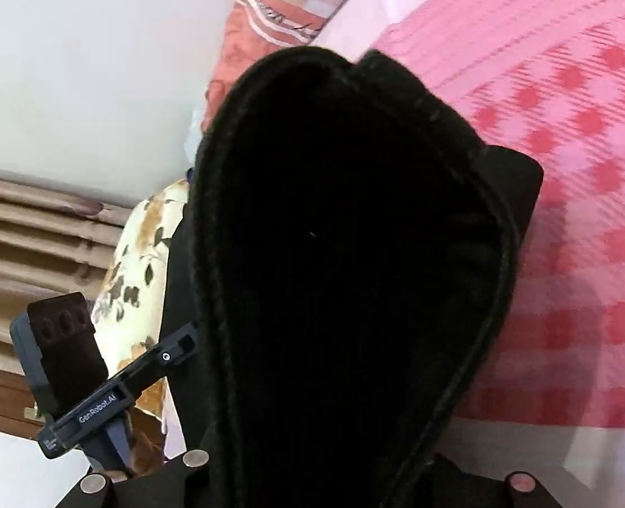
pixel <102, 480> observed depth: 2.5 inches
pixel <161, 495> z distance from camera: 2.4 inches
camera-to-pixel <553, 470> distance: 2.9 inches
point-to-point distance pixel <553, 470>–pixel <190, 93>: 37.4 inches
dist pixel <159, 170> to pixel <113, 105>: 12.6 inches
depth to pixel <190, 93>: 31.3 inches
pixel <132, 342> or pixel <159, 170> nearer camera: pixel <132, 342>
